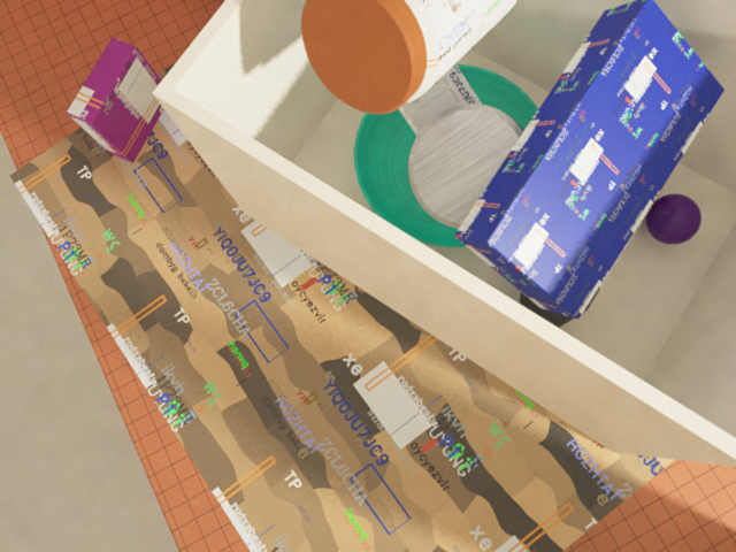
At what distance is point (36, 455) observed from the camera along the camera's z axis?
140.2 centimetres

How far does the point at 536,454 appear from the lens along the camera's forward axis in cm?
53.1

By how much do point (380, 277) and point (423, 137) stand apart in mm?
104

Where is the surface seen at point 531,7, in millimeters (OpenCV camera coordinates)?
(131, -214, 515)

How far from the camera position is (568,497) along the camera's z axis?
522mm

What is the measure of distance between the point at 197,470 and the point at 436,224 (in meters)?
0.294

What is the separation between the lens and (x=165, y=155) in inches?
24.22

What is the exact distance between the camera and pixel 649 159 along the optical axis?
1.357 feet

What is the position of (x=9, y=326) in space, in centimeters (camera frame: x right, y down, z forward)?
(-81.8, 11.4, 147.4)

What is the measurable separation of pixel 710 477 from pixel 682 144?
0.904 ft

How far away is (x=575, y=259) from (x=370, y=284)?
17.3 cm

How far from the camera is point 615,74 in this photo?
39.4cm

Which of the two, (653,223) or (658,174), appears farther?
(653,223)

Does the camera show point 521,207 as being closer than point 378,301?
Yes

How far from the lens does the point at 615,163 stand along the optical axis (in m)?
0.404

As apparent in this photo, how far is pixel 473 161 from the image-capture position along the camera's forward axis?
0.436 metres

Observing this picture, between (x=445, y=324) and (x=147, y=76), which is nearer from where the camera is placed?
(x=445, y=324)
